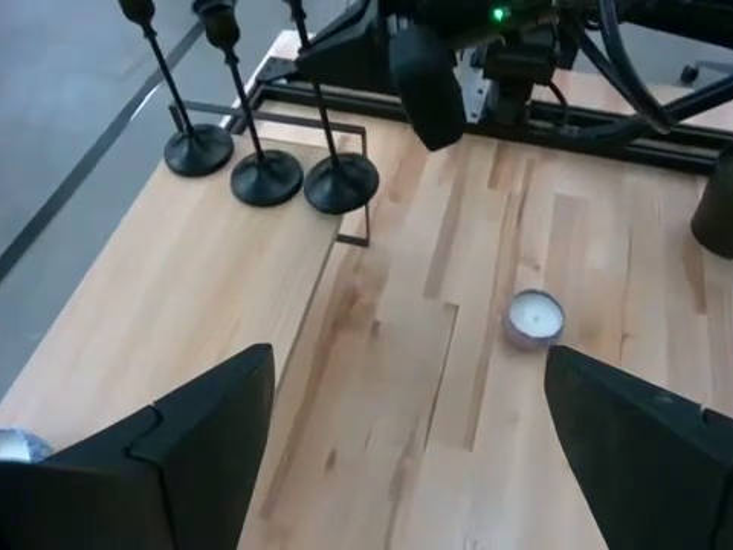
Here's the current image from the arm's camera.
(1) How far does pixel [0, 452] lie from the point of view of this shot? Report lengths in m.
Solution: About 0.31 m.
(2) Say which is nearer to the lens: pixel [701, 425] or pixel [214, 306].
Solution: Pixel [701, 425].
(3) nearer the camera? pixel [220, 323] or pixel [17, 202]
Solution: Pixel [220, 323].
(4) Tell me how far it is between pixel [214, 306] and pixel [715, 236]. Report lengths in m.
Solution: About 0.57 m.
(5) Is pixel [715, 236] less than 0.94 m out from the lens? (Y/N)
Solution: Y.
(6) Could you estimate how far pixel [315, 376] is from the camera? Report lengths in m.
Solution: About 0.53 m.
